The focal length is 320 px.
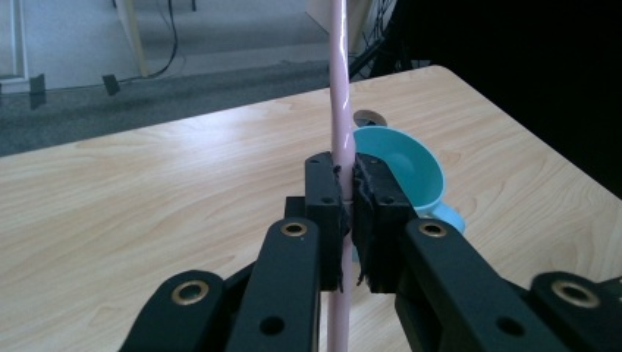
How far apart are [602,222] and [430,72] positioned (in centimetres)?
34.5

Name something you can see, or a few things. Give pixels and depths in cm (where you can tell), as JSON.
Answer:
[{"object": "pink handle", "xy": [341, 96]}, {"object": "teal mug", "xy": [407, 172], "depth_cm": 28.5}]

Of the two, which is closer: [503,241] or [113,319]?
[113,319]

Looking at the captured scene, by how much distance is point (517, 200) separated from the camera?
40.5cm

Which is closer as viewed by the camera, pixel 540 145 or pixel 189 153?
pixel 189 153

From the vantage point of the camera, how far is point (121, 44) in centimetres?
154.6

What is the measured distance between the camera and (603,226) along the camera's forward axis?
0.405 meters

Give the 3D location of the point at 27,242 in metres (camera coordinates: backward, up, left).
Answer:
(-0.254, -0.053, 0.228)

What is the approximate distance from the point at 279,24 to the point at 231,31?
347 mm

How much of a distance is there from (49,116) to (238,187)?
49.69 inches

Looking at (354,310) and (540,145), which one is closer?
(354,310)

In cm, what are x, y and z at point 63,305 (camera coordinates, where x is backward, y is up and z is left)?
(-23.1, -9.5, 18.1)

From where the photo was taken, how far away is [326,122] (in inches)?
16.93

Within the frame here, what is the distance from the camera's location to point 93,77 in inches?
53.60

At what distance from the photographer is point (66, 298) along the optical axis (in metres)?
0.234

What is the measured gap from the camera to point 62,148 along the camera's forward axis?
31.8 cm

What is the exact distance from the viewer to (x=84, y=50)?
1.464 m

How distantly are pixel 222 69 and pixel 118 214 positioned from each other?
1442 millimetres
